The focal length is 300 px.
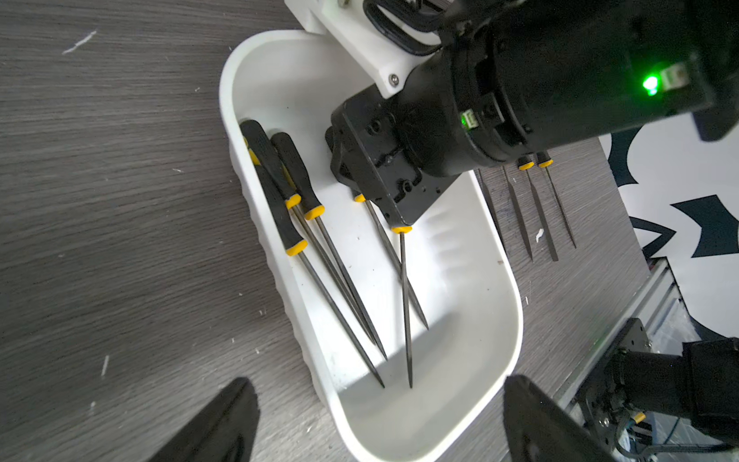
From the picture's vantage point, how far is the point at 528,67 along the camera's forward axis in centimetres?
9.5

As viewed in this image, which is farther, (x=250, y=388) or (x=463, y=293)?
(x=463, y=293)

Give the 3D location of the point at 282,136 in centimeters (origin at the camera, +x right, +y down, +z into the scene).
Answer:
(-6.0, -6.2, 20.9)

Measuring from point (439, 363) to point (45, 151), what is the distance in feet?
0.91

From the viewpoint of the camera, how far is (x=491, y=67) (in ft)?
0.35

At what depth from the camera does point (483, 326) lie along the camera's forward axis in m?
0.25

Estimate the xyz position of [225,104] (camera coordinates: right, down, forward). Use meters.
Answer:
(-0.071, -0.059, 0.149)

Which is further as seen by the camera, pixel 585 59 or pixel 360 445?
pixel 360 445

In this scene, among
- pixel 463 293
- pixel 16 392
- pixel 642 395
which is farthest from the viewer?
pixel 642 395

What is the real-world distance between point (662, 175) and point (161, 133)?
763mm

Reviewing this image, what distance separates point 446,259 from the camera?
0.879ft

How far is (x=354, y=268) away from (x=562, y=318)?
297 mm

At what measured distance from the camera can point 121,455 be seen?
0.15m

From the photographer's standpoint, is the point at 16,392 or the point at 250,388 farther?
the point at 16,392

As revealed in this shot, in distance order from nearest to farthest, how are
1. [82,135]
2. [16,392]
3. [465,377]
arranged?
[16,392]
[82,135]
[465,377]

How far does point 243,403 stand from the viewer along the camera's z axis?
0.09m

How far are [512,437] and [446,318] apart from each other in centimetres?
18.2

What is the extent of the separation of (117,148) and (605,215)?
2.076 ft

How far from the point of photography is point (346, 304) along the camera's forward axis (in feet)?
0.74

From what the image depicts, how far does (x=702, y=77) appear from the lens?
0.07 m

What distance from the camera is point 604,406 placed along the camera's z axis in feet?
1.18

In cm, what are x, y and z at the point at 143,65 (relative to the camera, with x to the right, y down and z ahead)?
(-14.5, -10.0, 19.3)

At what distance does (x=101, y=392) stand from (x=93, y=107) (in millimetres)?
147
